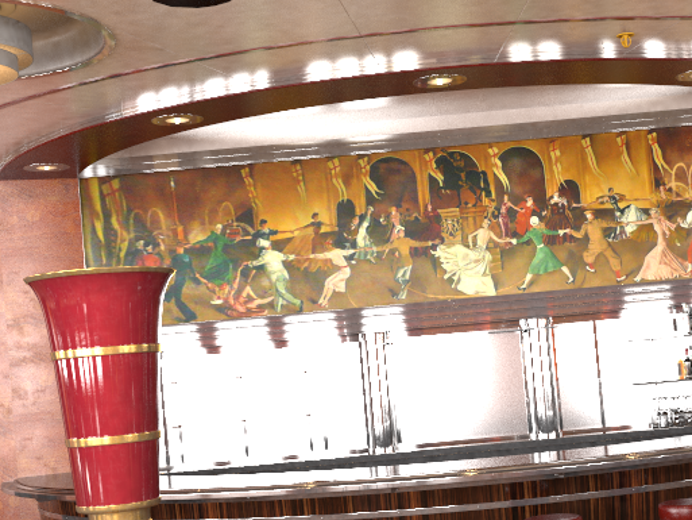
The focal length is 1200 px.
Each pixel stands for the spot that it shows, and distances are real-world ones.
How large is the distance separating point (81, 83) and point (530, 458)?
3.62 meters

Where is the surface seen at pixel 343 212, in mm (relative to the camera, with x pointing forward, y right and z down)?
(10422, -18, -405)

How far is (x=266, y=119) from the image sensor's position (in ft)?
32.8

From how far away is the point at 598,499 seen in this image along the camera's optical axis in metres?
7.25

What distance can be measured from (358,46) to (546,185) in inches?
141

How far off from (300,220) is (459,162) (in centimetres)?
147

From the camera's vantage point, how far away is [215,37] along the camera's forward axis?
678 centimetres

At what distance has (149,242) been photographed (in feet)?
34.6

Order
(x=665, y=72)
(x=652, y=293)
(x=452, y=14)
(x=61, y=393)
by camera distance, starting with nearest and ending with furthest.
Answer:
(x=61, y=393)
(x=452, y=14)
(x=665, y=72)
(x=652, y=293)

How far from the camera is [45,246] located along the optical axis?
1043 cm

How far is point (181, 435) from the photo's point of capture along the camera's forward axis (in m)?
10.6

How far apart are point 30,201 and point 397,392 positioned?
352cm

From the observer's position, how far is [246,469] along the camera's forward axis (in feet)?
33.0

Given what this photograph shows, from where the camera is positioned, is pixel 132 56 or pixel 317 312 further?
pixel 317 312

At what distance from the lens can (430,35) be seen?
7047 mm

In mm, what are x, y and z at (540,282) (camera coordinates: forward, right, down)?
(10237, 1677, 197)

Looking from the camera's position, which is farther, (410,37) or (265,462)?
(265,462)

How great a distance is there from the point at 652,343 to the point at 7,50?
6146 millimetres

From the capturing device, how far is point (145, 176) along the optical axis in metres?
10.6

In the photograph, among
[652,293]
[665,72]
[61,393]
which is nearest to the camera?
[61,393]

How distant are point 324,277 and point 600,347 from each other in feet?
8.19

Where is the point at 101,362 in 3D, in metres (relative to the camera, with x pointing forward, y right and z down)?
(3.09, -0.62, 0.26)
